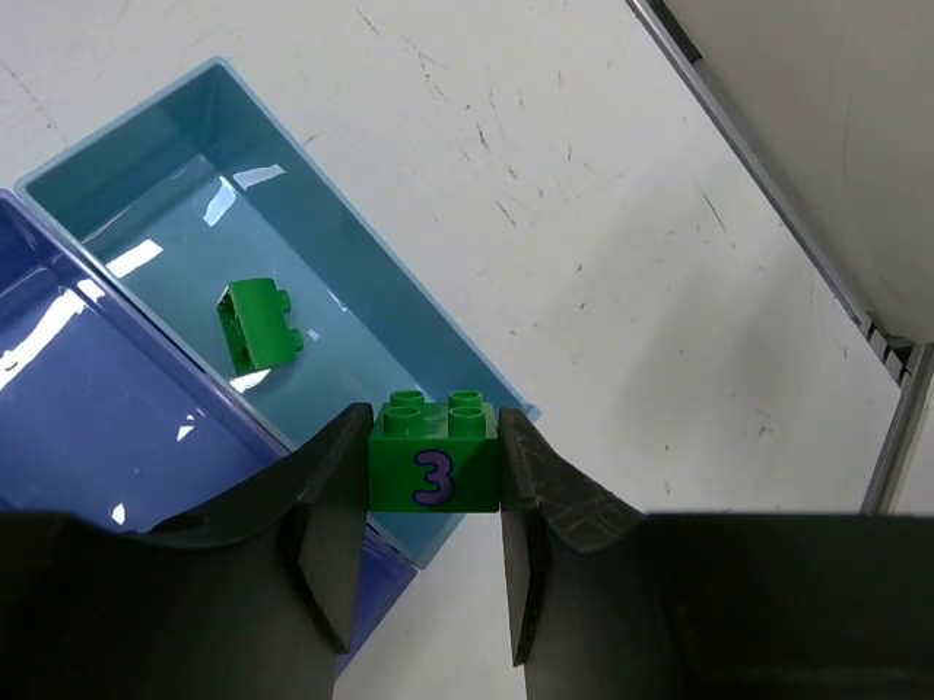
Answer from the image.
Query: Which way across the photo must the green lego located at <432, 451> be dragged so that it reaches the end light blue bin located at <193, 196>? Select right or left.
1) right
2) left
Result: 2
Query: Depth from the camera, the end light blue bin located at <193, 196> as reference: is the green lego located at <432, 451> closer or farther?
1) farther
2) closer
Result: 2
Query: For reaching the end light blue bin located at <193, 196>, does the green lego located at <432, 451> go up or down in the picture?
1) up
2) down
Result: 1
